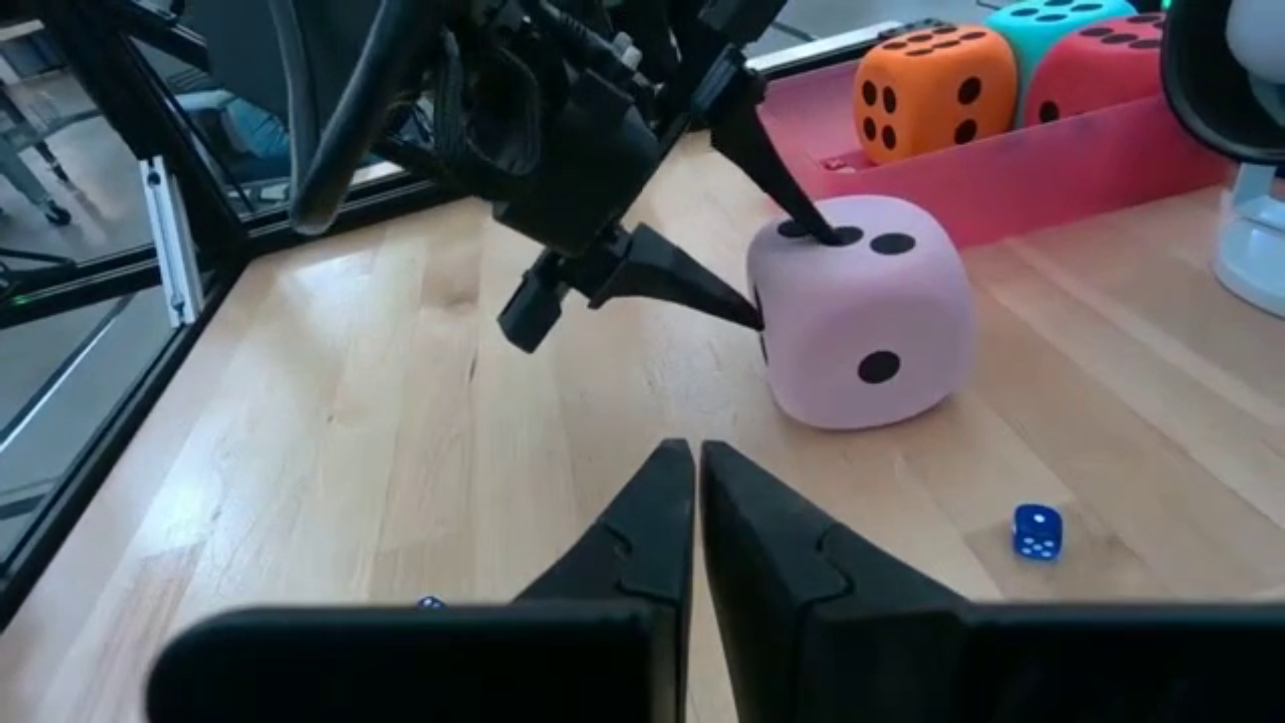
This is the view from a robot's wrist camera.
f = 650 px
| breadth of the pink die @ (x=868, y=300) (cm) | 8.2 |
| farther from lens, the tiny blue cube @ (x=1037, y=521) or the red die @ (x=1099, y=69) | red die |
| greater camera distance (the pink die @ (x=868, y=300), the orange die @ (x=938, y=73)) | orange die |
